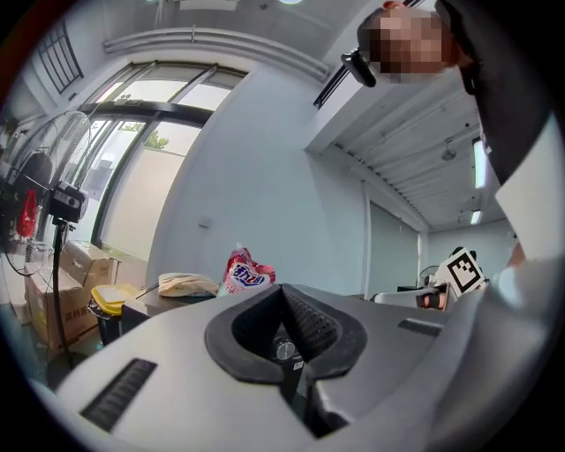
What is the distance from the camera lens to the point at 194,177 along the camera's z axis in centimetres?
101.4

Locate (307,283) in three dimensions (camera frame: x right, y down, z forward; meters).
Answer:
(0.270, 0.613, 1.247)

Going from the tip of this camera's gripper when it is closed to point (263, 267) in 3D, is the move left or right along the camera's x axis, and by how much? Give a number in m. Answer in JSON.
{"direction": "left", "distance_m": 0.085}

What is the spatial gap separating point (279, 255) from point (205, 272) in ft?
2.099

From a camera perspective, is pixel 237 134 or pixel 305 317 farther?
pixel 237 134

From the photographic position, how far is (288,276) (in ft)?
3.886

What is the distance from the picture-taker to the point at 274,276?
0.528 metres

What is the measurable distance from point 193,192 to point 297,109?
6.174 feet

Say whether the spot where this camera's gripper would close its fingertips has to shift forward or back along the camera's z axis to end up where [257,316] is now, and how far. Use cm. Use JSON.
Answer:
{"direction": "back", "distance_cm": 3.1}

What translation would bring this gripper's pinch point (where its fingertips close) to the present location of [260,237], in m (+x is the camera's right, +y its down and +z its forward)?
(-0.180, 0.073, 1.042)

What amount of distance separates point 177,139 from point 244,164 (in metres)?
1.100

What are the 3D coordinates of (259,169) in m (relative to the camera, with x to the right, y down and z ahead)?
(-0.204, -0.522, 1.259)

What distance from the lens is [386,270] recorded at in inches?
82.53

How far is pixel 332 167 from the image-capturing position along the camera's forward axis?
1.691 meters

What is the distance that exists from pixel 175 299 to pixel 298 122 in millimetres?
2198

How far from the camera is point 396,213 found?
2522mm

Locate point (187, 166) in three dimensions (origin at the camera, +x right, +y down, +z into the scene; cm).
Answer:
(-83.0, -50.3, 99.8)

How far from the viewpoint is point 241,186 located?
45.71 inches

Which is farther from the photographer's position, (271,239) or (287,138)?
(287,138)

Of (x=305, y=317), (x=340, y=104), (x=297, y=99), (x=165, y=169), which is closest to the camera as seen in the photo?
(x=305, y=317)

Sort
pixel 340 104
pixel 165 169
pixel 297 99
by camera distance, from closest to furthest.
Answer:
1. pixel 340 104
2. pixel 165 169
3. pixel 297 99

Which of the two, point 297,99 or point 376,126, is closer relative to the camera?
point 376,126

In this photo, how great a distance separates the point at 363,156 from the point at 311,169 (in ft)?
3.267

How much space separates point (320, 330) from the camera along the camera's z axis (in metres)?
0.064

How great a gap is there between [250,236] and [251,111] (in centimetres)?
151.1

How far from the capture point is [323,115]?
4.079 feet

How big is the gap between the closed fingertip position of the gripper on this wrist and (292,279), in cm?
119.4
